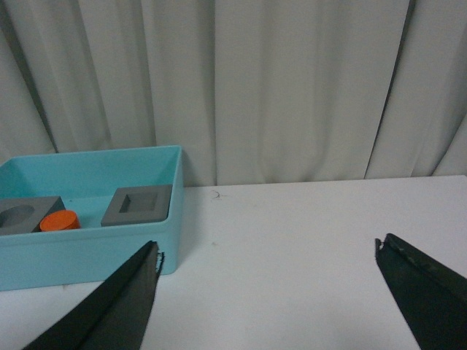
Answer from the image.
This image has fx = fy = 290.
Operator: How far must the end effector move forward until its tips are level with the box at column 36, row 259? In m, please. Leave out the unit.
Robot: 0.192
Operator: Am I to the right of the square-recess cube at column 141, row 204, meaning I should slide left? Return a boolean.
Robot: true
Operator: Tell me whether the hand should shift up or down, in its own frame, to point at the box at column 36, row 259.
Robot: down
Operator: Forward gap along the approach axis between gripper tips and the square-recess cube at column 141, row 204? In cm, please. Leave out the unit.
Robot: 29.1
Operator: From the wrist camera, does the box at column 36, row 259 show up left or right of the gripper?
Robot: left
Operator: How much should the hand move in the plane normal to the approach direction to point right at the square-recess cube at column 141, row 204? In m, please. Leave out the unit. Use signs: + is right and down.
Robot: [-0.151, 0.189]
